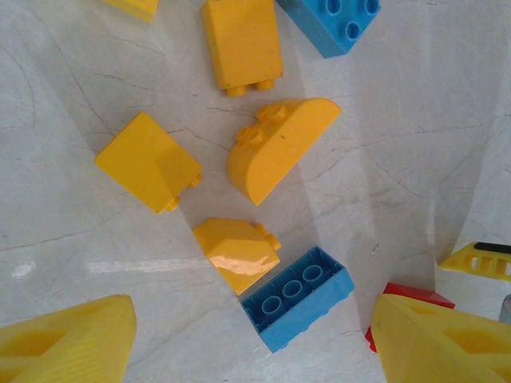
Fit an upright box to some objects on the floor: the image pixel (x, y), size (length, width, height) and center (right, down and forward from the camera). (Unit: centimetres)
1. yellow toy brick: [264, 152], [6.1, 2.4, 3.2], [0.8, -2.8, 16.1] cm
2. yellow toy brick: [242, 252], [3.3, 3.3, 3.2], [-1.0, 2.7, 17.0] cm
3. blue toy brick: [306, 290], [6.3, 1.8, 3.2], [2.6, 6.4, 19.6] cm

